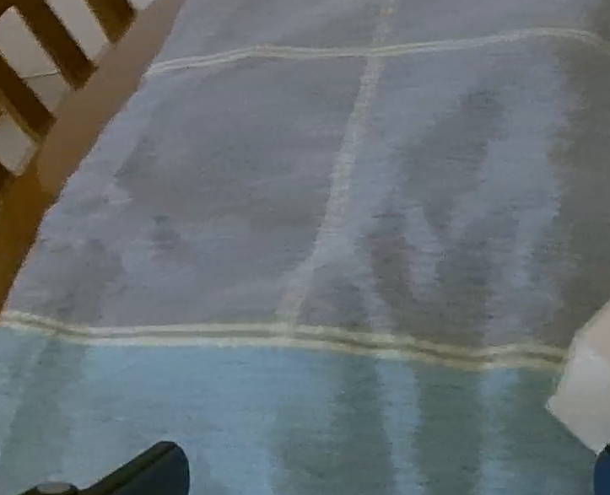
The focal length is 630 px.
- Kindly provide the distance between the cloth at <400, 156> and point <140, 426>. In inches, please.
- Roughly 5.0 inches
- Find out if the cloth at <400, 156> is farther than 4 inches from the camera
(Y/N)
- Y
- Between point <76, 232> and point <505, 262>, which is nearer the lens?
- Point <505, 262>
- I need to know if point <314, 196> is closer than 3.9 inches to the camera. (Y/N)
- N
- Of point <587, 379> and point <549, 220>, which has the smaller depth?
- Point <587, 379>
- What depth does the camera see point <140, 426> at, in inches?
- Roughly 7.1 inches
